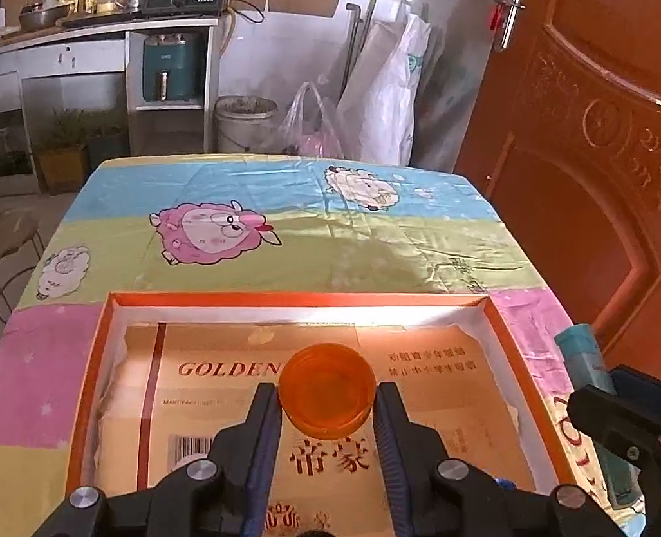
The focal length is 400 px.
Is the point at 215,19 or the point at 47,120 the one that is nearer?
the point at 215,19

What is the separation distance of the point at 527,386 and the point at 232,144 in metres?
1.60

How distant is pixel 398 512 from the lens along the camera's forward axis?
2.94 inches

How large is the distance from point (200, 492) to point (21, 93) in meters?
1.83

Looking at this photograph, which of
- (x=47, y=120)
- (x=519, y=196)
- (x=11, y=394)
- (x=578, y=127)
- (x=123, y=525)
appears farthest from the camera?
(x=47, y=120)

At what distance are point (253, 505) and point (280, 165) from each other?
471 mm

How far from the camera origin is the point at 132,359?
0.25 metres

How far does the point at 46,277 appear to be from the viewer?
29.1cm

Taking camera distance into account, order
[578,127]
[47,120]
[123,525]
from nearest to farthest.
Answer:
[123,525], [578,127], [47,120]

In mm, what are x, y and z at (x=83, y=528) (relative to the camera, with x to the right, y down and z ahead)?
(-47, 48, 51)

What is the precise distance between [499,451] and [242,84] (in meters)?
1.93

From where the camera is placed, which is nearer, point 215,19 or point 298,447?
point 298,447

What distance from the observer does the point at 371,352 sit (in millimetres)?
288

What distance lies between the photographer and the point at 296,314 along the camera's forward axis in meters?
0.29

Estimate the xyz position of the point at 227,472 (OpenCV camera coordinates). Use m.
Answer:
(-0.023, 0.045, 0.077)

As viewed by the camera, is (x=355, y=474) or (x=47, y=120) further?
(x=47, y=120)

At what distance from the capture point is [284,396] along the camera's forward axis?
11.5 centimetres

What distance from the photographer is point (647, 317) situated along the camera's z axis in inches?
18.37

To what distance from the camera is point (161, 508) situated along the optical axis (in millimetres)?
62

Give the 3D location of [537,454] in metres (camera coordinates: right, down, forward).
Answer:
(0.146, 0.128, 0.227)

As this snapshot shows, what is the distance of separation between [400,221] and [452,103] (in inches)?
45.87

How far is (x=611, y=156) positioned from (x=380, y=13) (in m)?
1.59

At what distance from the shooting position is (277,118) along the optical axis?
1.64m
